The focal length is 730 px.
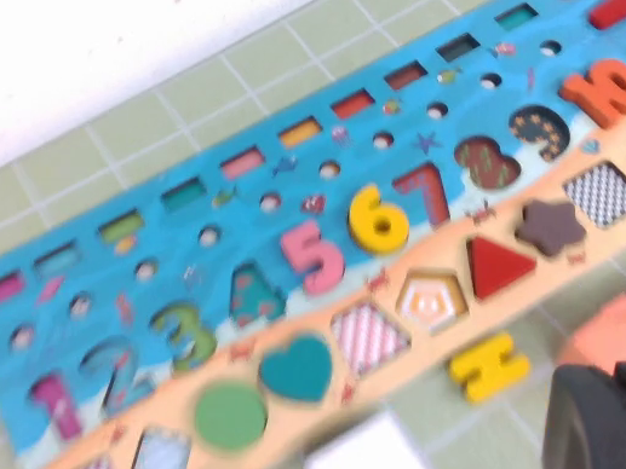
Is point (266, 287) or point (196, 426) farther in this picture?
point (266, 287)

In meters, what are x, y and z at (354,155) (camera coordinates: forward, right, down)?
(0.437, 0.025, -0.047)

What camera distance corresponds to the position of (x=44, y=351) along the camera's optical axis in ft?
1.29

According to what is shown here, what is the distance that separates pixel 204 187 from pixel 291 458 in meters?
0.17

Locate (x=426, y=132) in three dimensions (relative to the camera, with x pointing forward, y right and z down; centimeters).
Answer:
(43.8, 6.8, -6.1)

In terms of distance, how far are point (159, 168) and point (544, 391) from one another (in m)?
0.26

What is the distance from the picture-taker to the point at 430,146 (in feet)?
1.42

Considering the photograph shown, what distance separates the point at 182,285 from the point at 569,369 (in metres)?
0.32

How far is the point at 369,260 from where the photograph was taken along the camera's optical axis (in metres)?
0.40

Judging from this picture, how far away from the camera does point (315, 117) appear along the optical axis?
1.495 feet

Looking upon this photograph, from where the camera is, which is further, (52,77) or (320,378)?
(52,77)

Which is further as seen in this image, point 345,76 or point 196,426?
point 345,76

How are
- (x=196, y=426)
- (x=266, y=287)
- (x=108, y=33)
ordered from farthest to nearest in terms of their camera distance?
(x=108, y=33) → (x=266, y=287) → (x=196, y=426)

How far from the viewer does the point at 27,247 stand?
43.0 centimetres

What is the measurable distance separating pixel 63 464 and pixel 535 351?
238 millimetres

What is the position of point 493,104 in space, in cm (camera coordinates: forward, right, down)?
(44.2, 10.9, -7.8)

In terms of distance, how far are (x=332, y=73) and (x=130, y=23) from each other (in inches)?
5.09

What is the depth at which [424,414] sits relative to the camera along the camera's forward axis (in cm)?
35.6

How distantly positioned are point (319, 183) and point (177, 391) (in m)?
0.14

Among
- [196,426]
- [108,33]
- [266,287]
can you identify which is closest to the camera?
[196,426]

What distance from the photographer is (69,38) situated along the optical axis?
0.44 meters

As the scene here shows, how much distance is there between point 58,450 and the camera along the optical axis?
366mm

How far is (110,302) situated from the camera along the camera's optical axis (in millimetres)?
405
